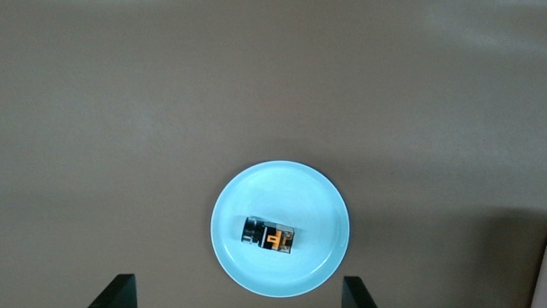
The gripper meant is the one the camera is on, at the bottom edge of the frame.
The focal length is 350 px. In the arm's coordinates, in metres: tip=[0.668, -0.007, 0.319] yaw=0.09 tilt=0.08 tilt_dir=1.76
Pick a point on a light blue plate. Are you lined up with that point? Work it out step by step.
Light blue plate: at (282, 192)
Spot straight below the gripper: (256, 205)
Error right in the image: about 0.038 m
Error up in the image: about 0.018 m
Image right, in the arm's axes = (cos(yaw), sin(yaw)) = (cos(0.09), sin(0.09)) = (0.996, 0.090)
Image up, in the arm's axes = (-sin(yaw), cos(yaw)) = (-0.090, 0.996)
Move = error right * image right + error up * image up = 0.038 * (0.996, 0.090) + 0.018 * (-0.090, 0.996) = (0.036, 0.021) m
Target = tip + move = (0.668, -0.007) + (0.036, 0.021) = (0.704, 0.014) m
Length of the move = sqrt(0.036^2 + 0.021^2) = 0.042 m
Lined up (within 0.02 m)? 0.042 >= 0.02, so no
